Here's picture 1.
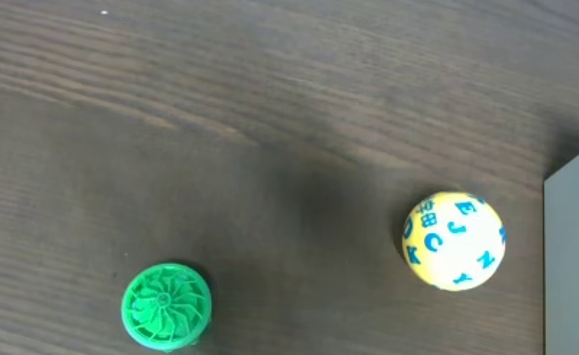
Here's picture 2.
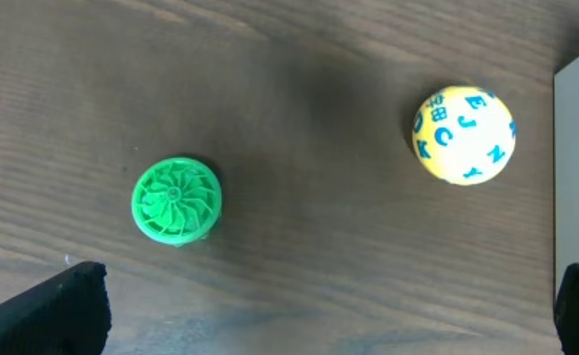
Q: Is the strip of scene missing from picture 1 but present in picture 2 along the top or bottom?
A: Bottom
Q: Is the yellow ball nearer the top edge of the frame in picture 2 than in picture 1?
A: Yes
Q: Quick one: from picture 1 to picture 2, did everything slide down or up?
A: Up
